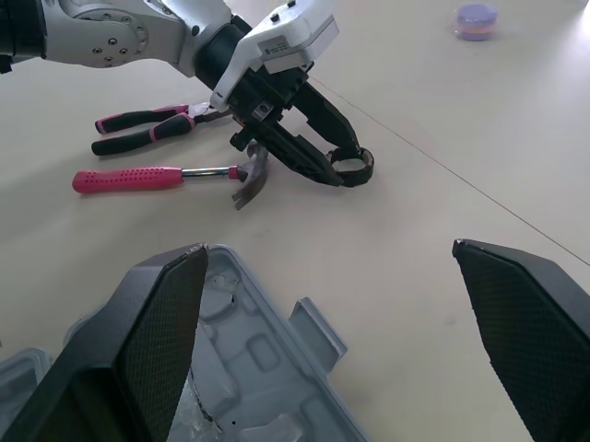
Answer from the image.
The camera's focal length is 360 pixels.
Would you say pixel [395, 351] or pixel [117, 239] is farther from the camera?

pixel [117, 239]

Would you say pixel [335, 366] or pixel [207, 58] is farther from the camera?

pixel [207, 58]

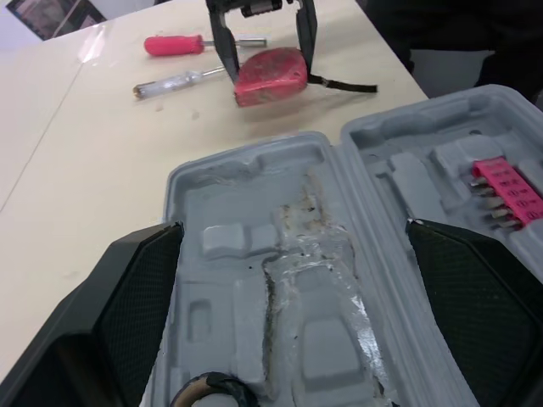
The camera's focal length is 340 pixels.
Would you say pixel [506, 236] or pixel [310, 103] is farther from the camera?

pixel [310, 103]

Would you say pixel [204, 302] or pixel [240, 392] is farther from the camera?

pixel [204, 302]

